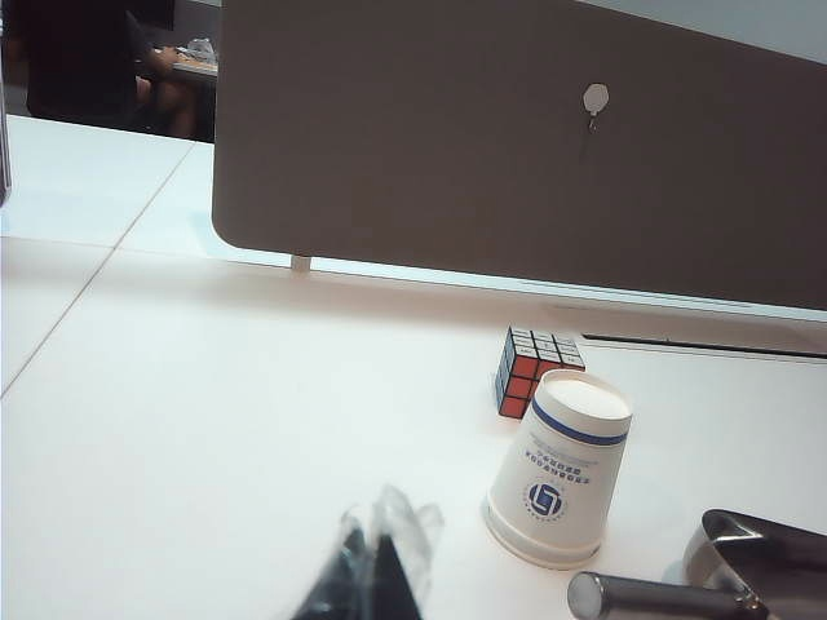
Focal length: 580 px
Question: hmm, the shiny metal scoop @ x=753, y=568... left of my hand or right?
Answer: right

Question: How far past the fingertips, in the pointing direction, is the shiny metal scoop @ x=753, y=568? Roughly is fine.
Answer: approx. 16 centimetres

